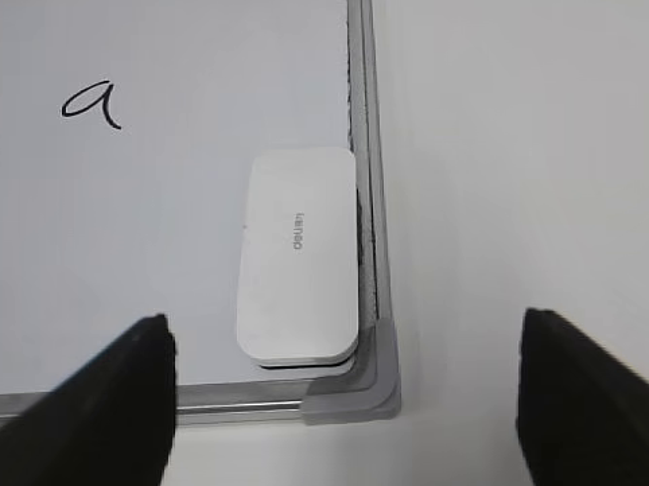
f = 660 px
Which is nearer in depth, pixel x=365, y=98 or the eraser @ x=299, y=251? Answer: That's the eraser @ x=299, y=251.
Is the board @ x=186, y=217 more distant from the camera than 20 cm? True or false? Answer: True.
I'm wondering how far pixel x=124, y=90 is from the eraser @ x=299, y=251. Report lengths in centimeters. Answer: Around 20.6 cm, point to point.
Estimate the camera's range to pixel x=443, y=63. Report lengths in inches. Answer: Maybe 18.1 in.
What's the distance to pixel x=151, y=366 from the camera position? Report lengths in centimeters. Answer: Looks like 10.7 cm.
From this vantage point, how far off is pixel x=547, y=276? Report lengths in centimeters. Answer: Depth: 35.7 cm.
